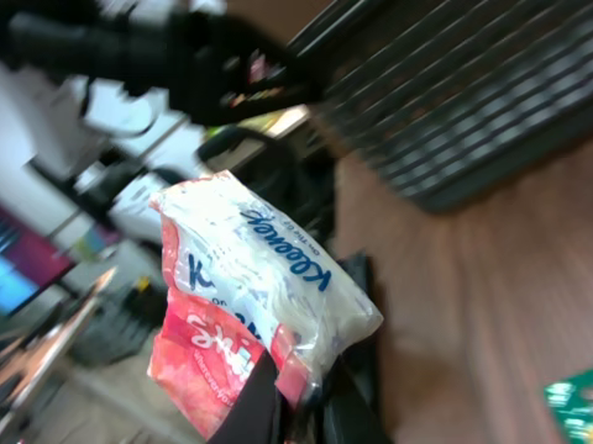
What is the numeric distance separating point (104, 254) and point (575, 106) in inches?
127.83

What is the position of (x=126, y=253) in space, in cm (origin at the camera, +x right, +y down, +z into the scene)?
(-130.5, 24.2, 309.6)

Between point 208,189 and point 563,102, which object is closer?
point 208,189

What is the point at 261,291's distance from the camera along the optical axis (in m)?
0.085

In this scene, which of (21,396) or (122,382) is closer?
(21,396)

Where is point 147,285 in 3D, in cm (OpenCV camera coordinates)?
(-111.0, 47.5, 300.5)

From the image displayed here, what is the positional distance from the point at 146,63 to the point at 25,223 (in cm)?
133.6

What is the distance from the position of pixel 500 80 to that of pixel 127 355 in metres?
3.248

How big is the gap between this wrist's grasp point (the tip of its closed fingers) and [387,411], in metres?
0.329

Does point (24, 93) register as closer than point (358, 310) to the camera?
No

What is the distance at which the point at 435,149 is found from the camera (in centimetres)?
48.3

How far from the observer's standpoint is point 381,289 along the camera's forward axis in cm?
51.0

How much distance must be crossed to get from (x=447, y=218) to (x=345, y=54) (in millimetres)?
249

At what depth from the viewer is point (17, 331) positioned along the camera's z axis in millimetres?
1662

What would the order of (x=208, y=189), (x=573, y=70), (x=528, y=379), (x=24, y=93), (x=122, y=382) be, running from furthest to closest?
(x=122, y=382) → (x=573, y=70) → (x=24, y=93) → (x=528, y=379) → (x=208, y=189)

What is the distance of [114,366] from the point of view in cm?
304.9

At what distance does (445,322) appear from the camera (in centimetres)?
40.6

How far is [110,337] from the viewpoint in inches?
119.33

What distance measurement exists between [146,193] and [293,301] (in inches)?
16.22

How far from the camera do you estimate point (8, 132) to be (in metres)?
2.971

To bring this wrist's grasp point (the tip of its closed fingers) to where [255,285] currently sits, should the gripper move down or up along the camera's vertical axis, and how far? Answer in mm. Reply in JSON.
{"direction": "up", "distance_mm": 21}

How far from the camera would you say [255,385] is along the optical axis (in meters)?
0.073

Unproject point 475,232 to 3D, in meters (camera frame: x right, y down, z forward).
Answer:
(0.211, 0.012, 0.469)

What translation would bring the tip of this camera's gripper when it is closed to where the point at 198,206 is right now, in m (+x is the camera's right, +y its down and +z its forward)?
(-0.027, -0.039, 0.010)

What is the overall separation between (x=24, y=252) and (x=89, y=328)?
1.883 metres

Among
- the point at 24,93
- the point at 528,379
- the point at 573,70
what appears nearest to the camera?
the point at 528,379

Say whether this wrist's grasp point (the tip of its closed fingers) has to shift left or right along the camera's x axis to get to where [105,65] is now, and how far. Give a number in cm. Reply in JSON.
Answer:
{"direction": "left", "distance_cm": 12.6}
